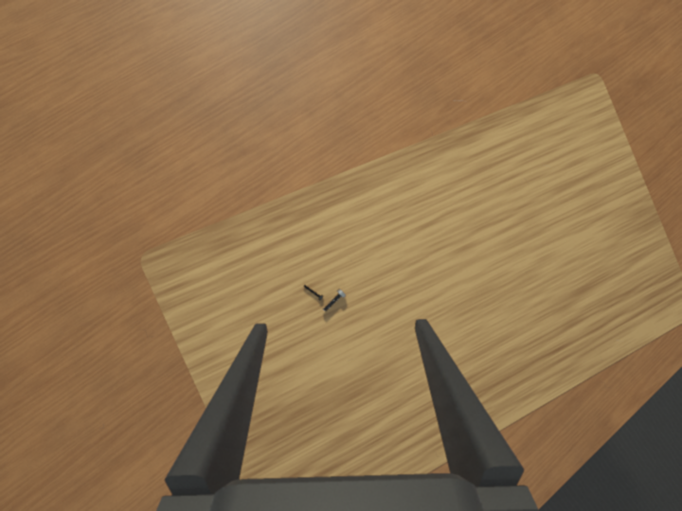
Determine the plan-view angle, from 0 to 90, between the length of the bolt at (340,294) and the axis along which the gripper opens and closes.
Approx. 42°.
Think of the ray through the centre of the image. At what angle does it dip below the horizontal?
Approx. 81°.
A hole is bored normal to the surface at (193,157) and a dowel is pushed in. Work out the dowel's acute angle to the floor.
Approx. 90°.
